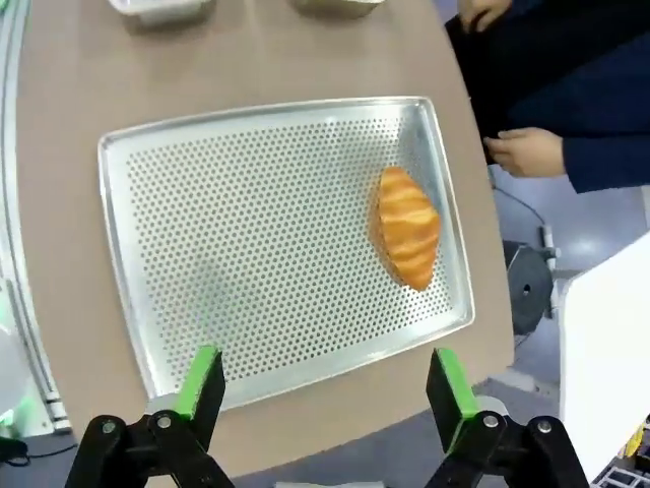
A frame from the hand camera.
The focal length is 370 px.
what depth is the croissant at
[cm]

38.8

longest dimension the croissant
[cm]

13.1

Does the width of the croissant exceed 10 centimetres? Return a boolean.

False

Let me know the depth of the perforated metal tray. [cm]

37.5

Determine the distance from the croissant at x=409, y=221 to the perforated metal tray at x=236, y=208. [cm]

18.5

